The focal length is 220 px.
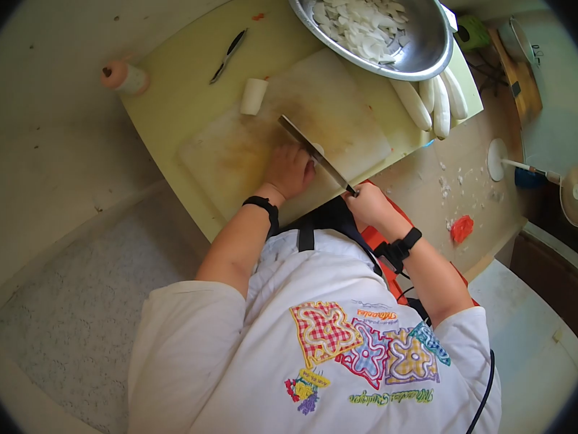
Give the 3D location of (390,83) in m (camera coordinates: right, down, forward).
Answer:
(0.257, -0.332, 0.438)

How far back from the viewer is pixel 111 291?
1.490ft

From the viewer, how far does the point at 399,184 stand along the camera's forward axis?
1.362m

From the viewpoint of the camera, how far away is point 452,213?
61.27 inches

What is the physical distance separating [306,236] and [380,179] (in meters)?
1.068

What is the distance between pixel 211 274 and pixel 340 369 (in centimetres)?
20.4

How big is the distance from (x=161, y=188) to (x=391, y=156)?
89.9 cm

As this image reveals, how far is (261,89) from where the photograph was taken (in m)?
0.423

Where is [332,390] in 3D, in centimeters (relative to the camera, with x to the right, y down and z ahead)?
(4.0, 15.2, 14.7)

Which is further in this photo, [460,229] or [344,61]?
[460,229]

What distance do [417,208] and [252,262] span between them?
1530 mm

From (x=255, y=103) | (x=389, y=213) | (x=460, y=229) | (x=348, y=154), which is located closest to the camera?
(x=389, y=213)

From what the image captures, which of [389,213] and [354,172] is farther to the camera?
[354,172]

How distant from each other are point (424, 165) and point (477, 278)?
165.6cm

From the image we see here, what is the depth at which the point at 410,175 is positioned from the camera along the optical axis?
1.369 m

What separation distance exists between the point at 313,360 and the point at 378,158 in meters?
0.481

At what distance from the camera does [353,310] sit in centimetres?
24.1

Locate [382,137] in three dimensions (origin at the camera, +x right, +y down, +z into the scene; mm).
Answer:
(230, -194, 484)

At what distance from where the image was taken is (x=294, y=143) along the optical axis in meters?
0.428

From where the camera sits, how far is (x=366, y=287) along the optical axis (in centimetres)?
31.1

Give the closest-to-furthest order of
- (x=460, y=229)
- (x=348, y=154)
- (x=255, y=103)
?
(x=255, y=103) < (x=348, y=154) < (x=460, y=229)

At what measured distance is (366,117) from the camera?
0.464 m
